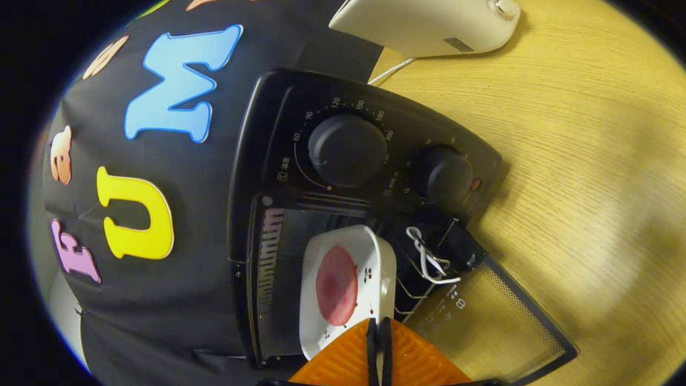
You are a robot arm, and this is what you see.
What depth would a depth sensor at the camera report for the spot at pixel column 339, row 88? Roughly is fine. From the viewpoint of this photo, the spot at pixel column 339, row 88 is 107 millimeters away.
Do you think the spot at pixel column 288, row 136 or the spot at pixel column 240, row 349 is closer to the camera? Of the spot at pixel column 288, row 136 and the spot at pixel column 240, row 349, nearest the camera position is the spot at pixel column 288, row 136.
Estimate how far the black toaster oven @ column 350, row 152 lies from the spot at pixel column 269, row 207 in the physical scene. Roughly is fine. The Euclidean distance from the spot at pixel column 269, row 207 to the black toaster oven @ column 350, row 152 measures 54 millimeters.
Is the black toaster oven @ column 350, row 152 located more distant from the camera compared to the spot at pixel column 209, row 175? (Y/N) N
